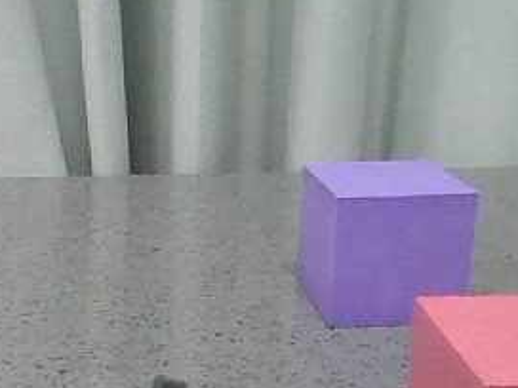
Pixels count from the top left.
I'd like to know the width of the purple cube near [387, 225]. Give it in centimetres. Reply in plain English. roughly 8.0 centimeters
